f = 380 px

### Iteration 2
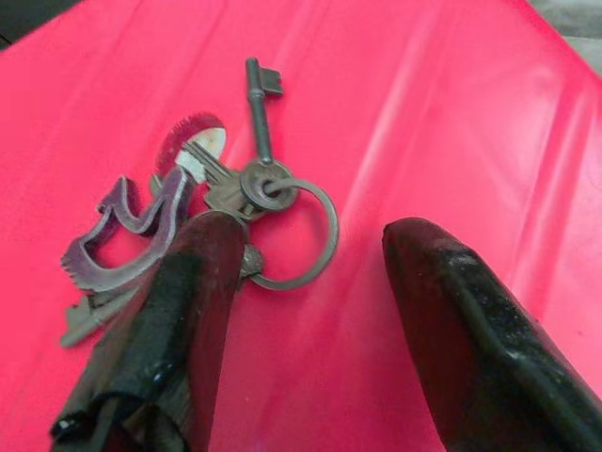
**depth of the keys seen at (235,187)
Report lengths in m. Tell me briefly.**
I'd say 0.12 m.


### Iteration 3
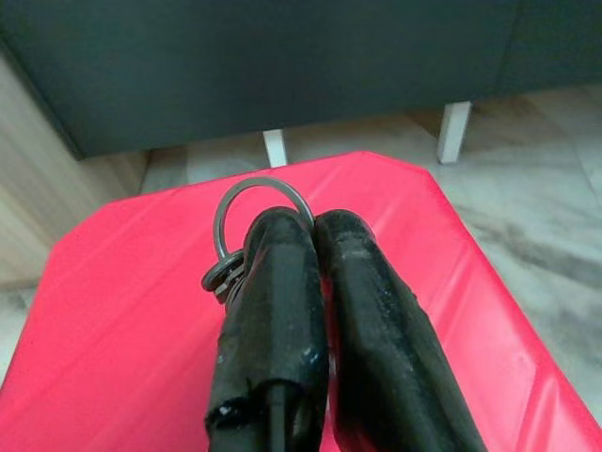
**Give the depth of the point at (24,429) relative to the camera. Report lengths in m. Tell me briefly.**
0.18 m or so.

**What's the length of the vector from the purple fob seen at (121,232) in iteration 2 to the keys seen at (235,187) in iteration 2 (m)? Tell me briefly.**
I get 0.05 m.

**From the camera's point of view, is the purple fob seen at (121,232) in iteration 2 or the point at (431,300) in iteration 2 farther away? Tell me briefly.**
the purple fob seen at (121,232) in iteration 2


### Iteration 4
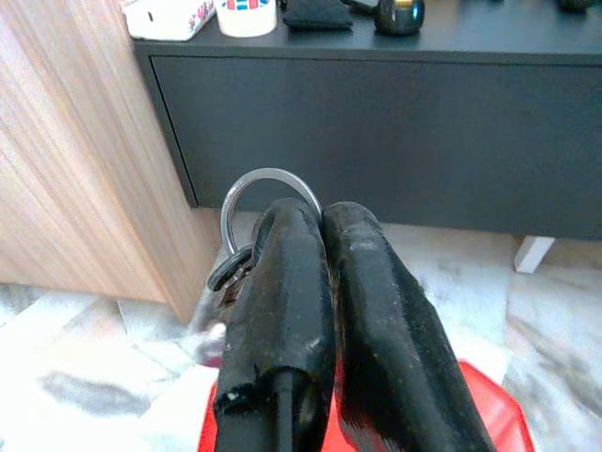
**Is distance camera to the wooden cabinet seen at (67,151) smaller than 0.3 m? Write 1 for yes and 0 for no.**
0

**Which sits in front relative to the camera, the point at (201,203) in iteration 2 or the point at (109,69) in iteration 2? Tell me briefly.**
The point at (201,203) in iteration 2 is nearer.

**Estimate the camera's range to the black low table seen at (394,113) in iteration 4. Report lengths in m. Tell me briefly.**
Approximately 0.58 m.

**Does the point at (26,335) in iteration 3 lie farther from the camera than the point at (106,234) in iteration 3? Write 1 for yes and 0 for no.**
0

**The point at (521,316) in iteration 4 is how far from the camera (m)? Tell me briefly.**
I'd estimate 0.84 m.

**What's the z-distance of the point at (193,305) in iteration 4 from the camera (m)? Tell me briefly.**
Roughly 0.88 m.

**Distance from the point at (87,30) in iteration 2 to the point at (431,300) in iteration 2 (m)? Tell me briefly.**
That's roughly 0.20 m.

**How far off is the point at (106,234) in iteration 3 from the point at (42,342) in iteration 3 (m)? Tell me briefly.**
Best guess: 0.08 m.

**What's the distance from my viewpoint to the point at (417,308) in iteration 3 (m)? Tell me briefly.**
Around 0.06 m.

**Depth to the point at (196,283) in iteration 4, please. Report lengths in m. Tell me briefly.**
About 0.88 m.

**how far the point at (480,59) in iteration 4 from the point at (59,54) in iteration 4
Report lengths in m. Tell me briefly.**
Roughly 0.53 m.

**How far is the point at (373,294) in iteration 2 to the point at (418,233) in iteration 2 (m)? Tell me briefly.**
Best guess: 0.03 m.

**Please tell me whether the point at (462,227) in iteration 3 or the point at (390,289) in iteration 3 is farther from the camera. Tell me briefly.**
the point at (462,227) in iteration 3

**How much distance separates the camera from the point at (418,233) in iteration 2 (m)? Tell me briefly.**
It's 0.09 m away.

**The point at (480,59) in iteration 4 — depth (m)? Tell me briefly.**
It's roughly 0.51 m from the lens.

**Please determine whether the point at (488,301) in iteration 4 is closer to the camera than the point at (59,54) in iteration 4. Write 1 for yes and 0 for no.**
0

